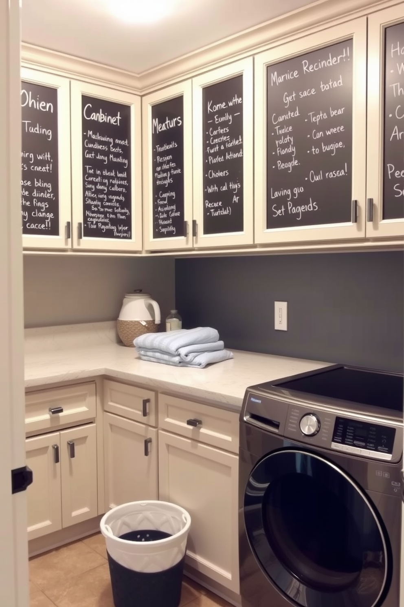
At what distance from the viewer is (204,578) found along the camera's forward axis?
1986 mm

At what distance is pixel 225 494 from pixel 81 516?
82 centimetres

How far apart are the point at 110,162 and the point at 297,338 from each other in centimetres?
122

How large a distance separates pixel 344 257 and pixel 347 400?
0.65 m

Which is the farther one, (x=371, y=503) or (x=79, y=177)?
(x=79, y=177)

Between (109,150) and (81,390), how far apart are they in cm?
114

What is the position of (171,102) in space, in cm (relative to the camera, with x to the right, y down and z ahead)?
(-14, -94, 239)

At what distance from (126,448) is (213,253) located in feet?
3.10

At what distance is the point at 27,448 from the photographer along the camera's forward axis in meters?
2.07

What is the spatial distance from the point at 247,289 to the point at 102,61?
1264 mm

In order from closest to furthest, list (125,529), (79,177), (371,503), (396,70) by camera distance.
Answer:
(371,503) < (396,70) < (125,529) < (79,177)

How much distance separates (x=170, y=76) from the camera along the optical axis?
237 centimetres

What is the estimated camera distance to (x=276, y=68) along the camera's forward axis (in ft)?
6.48

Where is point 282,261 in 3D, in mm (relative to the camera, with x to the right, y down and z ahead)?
(374, -197, 2375)

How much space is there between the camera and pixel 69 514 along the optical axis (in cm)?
223

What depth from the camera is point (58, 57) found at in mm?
2242

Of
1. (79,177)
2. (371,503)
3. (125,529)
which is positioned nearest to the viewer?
(371,503)

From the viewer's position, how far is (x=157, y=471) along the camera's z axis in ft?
6.87

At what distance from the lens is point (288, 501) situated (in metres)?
1.56

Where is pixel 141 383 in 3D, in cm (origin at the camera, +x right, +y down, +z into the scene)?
(-25, 33, 211)

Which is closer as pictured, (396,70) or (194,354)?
(396,70)

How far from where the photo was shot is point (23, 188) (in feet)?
7.28

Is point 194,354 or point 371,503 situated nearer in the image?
point 371,503
